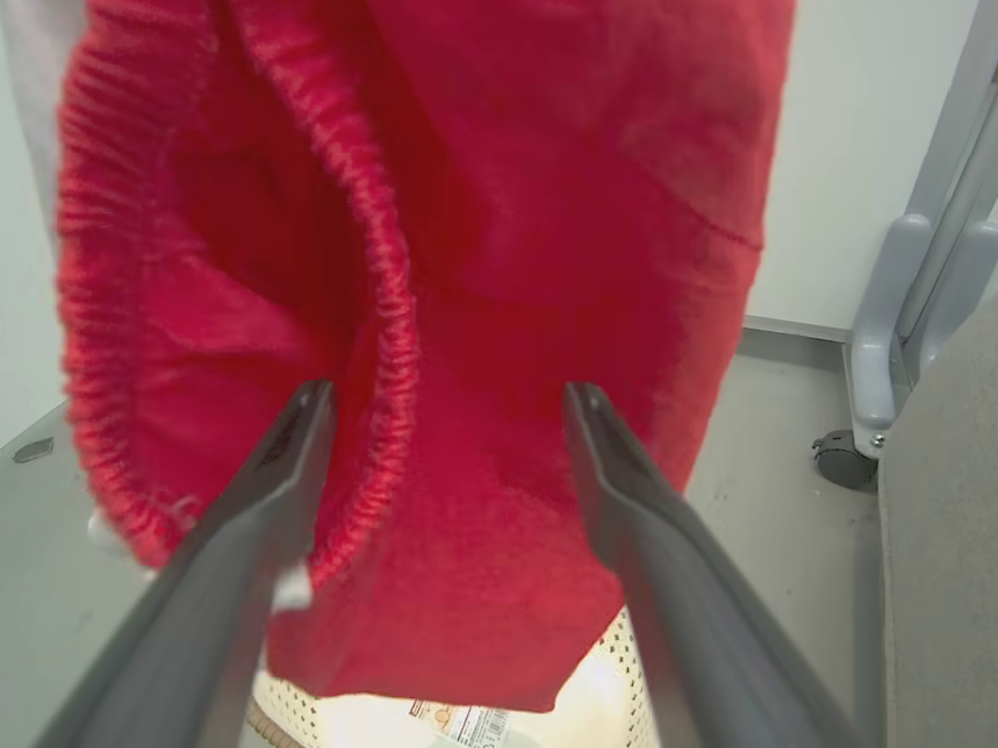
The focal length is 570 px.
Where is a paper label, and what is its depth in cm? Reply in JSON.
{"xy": [472, 725], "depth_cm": 46.8}
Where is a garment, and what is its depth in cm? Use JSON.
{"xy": [518, 162], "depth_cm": 10.8}
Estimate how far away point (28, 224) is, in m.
0.676
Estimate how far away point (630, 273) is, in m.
0.118
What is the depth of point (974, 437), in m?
0.342
